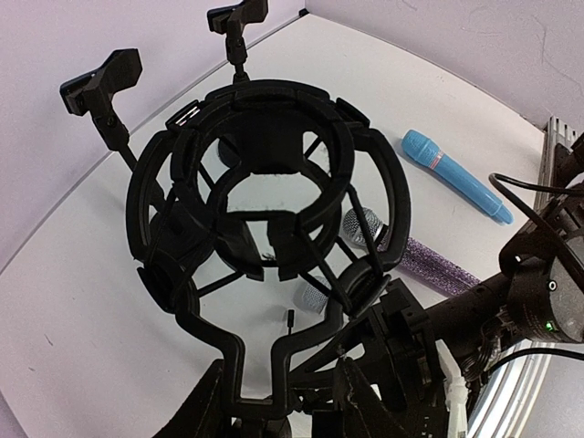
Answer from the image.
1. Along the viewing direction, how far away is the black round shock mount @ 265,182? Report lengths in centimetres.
48.1 cm
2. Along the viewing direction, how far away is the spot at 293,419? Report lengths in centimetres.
31.9 cm
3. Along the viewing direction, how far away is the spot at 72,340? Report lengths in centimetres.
36.0 cm
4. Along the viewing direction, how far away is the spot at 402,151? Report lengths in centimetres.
50.9 cm
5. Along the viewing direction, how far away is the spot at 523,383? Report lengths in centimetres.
30.5 cm
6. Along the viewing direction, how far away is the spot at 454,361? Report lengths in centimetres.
16.0 cm
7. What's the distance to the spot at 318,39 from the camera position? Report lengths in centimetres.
68.5 cm
